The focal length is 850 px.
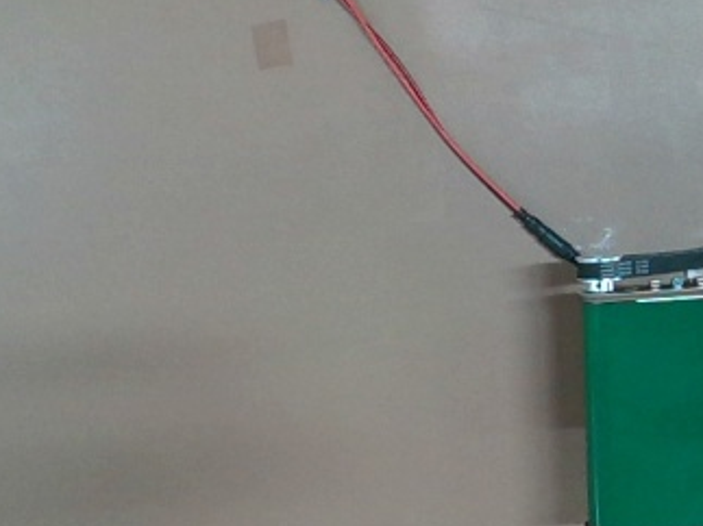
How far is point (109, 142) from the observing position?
581 mm

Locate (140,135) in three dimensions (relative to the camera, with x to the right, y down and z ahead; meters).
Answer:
(-0.144, -0.086, 0.580)

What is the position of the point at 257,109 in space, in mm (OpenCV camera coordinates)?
(-63, -103, 576)

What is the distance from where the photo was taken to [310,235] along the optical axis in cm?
58.3

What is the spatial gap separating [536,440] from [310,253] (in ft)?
0.68

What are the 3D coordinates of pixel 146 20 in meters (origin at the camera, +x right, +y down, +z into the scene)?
(-0.137, -0.162, 0.572)

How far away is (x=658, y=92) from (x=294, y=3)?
24.9cm

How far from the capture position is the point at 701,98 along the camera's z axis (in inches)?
22.27

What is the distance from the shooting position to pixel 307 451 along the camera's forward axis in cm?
59.9

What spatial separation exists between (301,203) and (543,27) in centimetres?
19.8

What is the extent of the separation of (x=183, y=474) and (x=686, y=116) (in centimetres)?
42.8

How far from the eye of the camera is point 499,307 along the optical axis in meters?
0.58

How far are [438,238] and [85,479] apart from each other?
30.9 centimetres

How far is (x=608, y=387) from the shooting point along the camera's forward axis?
519 mm

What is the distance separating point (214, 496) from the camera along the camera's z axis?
0.60m

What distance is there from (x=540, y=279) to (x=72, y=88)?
0.34 meters

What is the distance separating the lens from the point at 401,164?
1.892ft

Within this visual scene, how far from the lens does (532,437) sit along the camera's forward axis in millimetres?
593
